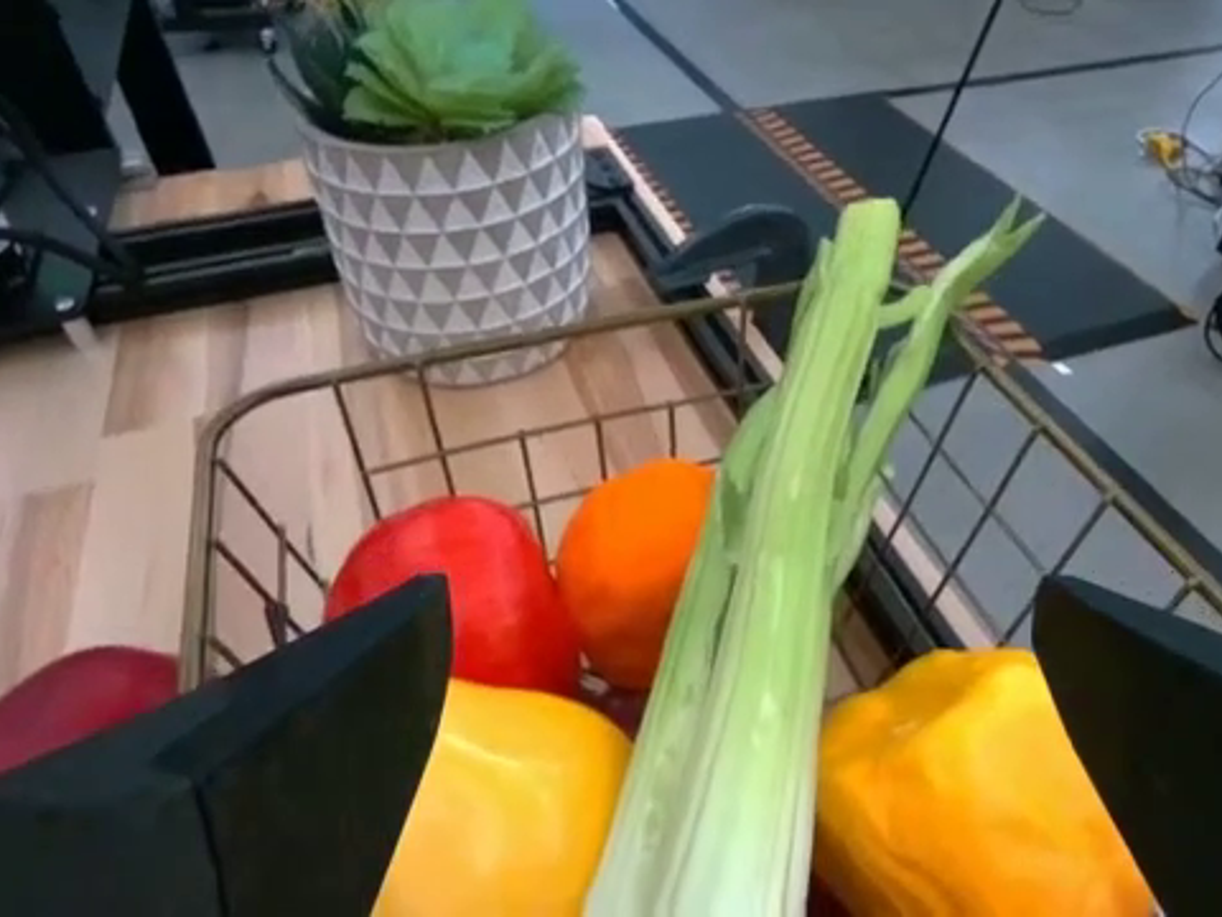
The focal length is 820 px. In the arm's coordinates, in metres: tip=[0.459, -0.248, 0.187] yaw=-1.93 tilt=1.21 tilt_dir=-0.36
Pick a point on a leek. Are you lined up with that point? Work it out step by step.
Leek: pixel (777, 561)
Going straight down, the gripper lands at: (736, 813)
Error right in the image: about 0.011 m
Error up in the image: about 0.055 m
Image right, in the arm's axes = (cos(yaw), sin(yaw)) = (cos(-1.93), sin(-1.93)) = (-0.352, -0.936)
Image up, in the arm's axes = (-sin(yaw), cos(yaw)) = (0.936, -0.352)
Move = error right * image right + error up * image up = 0.011 * (-0.352, -0.936) + 0.055 * (0.936, -0.352) = (0.048, -0.030) m
Target = tip + move = (0.459, -0.248) + (0.048, -0.030) = (0.507, -0.278) m
Distance to move = sqrt(0.048^2 + (-0.030)^2) = 0.057 m
Lined up (within 0.02 m)? 0.057 >= 0.02, so no
